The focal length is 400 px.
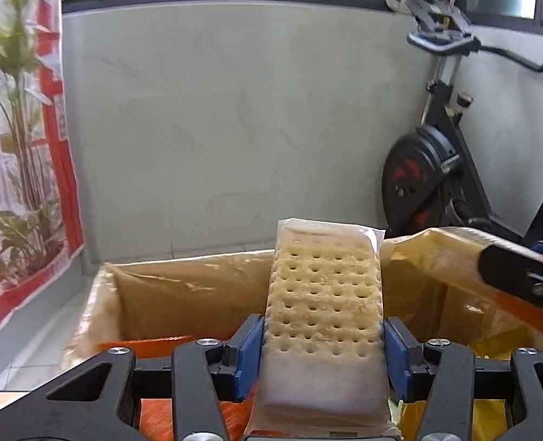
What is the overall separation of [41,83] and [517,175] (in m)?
1.495

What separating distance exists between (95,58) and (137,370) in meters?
1.353

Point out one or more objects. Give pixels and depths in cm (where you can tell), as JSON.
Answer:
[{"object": "exercise bike", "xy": [443, 188], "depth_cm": 119.0}, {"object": "open cardboard box", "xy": [178, 280], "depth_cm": 26.0}, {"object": "clear-wrapped cracker pack", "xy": [324, 296]}]

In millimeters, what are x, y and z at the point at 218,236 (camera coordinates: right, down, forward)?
(-207, 62, 1579)

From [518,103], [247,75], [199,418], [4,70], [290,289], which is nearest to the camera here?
[199,418]

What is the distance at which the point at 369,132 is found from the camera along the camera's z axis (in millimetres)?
1550

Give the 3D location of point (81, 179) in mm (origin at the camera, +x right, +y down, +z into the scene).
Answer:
(-670, -142, 1313)

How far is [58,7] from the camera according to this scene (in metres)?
0.933

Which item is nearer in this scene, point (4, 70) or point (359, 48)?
point (4, 70)

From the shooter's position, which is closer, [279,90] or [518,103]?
[518,103]

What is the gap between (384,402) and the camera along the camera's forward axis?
0.372ft

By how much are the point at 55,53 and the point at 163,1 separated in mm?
466

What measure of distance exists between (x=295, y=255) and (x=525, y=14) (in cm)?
157.2

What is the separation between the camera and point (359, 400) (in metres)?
0.114

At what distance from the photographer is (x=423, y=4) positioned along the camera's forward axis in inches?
43.82

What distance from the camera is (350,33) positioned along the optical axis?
1.372 meters

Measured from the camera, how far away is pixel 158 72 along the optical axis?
4.169 ft

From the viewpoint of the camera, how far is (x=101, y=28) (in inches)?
45.51
